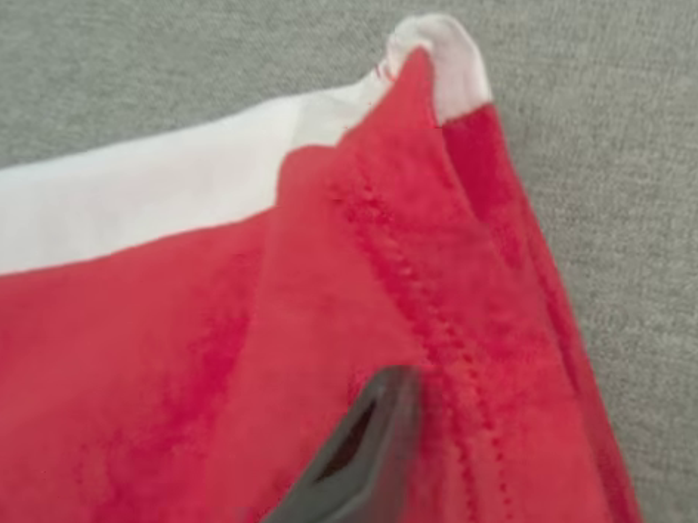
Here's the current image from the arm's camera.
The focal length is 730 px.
Along the depth axis, the spot at pixel (277, 79) lies beyond the spot at pixel (695, 313) by two inches.
Seen from the camera, the spot at pixel (132, 423) lies further off than the spot at pixel (510, 474) by about one inch.
A straight line from the spot at pixel (277, 79) to the spot at pixel (695, 313) would be four inches long.
The spot at pixel (494, 441) appears at a camera distance of four inches.
The distance separating the spot at pixel (132, 423) and the spot at pixel (265, 423) is roughly one inch.
The spot at pixel (265, 423) sits four inches from the camera.
The vector from the spot at pixel (510, 474) to the spot at pixel (287, 271) has a length of two inches.
